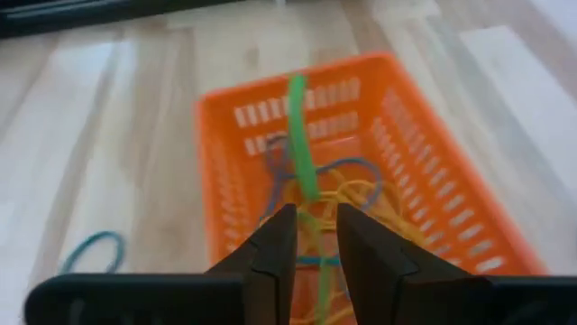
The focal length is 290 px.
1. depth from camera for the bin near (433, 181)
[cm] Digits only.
14.3
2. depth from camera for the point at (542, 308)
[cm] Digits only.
3.6
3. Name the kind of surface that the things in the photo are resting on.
A pale wood-look surface
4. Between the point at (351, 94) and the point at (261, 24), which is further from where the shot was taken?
point at (261, 24)
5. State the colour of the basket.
The basket is orange.
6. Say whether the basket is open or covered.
The basket is open at the top.
